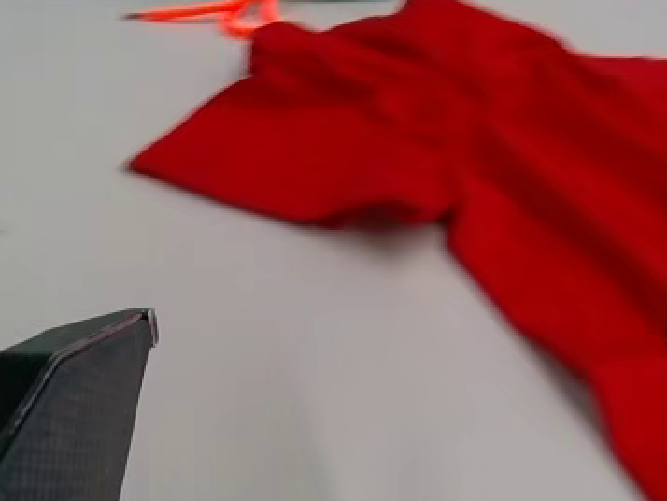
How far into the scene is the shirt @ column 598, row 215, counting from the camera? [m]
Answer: I'd say 0.286 metres.
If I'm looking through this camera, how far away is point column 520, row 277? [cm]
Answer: 26.1 centimetres or so.
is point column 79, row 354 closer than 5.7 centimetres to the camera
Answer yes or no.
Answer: no
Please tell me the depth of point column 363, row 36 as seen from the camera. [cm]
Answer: Around 38.9 centimetres.
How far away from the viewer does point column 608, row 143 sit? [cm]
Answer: The depth is 34.1 centimetres.
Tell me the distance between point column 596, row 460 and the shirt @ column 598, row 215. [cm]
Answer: Estimated: 11.9 centimetres.
